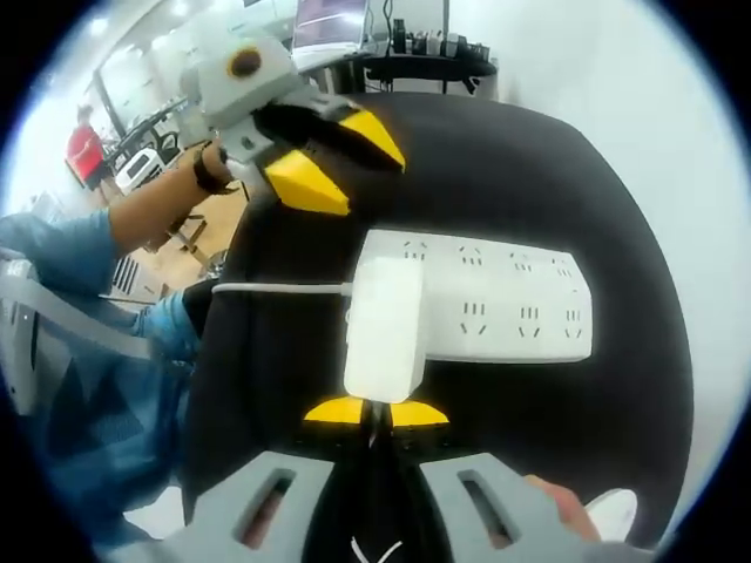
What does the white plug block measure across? about 3.5 cm
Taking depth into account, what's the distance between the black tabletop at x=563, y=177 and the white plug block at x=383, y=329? about 38.8 cm
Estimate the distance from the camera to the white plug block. about 11.2 cm
